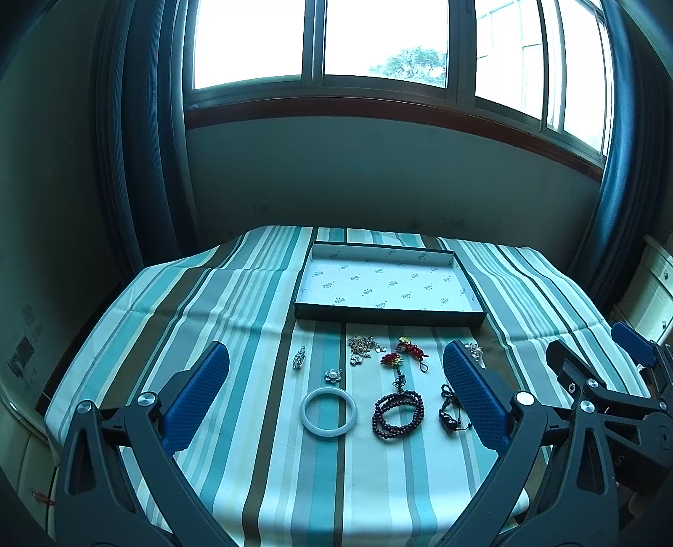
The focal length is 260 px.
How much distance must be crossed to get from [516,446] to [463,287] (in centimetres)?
49.9

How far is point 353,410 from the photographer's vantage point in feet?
0.917

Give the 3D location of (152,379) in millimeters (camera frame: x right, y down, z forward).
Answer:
(-271, 157, 285)

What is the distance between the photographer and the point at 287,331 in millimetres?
393

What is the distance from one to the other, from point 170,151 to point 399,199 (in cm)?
85.3

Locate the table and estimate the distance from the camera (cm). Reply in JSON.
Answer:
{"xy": [236, 320], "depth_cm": 40.0}

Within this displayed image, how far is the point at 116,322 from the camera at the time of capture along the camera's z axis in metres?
0.359

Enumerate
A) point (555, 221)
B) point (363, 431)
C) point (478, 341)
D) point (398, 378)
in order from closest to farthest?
point (363, 431) < point (398, 378) < point (478, 341) < point (555, 221)

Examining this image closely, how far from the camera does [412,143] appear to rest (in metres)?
0.798

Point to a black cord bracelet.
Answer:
(450, 410)

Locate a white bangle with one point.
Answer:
[328,412]

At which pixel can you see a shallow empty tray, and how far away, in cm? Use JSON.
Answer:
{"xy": [387, 314], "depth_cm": 39.8}

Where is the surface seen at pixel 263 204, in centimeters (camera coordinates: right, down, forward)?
(-28.1, -26.2, 94.1)

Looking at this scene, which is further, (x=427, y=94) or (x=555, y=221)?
(x=555, y=221)

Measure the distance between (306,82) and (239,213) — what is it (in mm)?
571

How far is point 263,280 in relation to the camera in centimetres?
50.0

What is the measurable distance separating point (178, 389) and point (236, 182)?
961 millimetres

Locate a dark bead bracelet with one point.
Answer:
(398, 415)

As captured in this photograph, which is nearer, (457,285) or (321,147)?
(457,285)

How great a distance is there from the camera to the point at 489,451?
221mm

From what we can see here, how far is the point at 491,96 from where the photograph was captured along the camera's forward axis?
0.778 metres

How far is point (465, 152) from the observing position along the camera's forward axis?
79.6 centimetres
